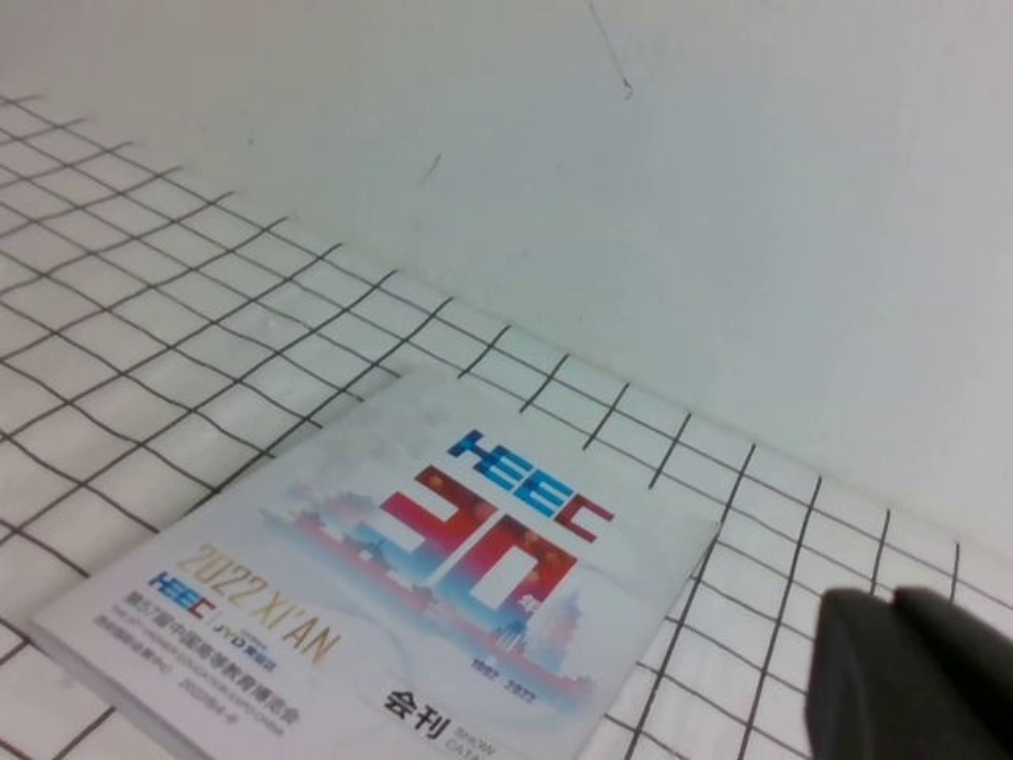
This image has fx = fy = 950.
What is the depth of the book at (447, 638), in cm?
45.9
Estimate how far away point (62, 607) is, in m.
0.40
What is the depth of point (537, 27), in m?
0.60
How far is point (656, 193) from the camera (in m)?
0.62
